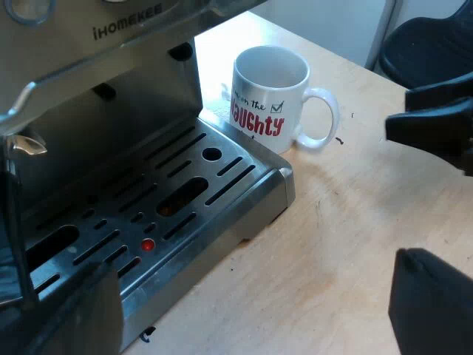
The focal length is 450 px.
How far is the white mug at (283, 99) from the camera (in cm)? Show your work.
Real size ~ 11.0 cm
Edges: (230, 96), (336, 103)
Size in the image = sqrt((336 - 230)**2 + (103 - 96)**2) = 106 px
Distance from the camera = focal length * real size / size in the image = 450 * 11.0 / 106 = 46.7 cm
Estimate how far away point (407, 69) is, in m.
0.964
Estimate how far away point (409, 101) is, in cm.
39.7
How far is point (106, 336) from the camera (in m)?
0.108
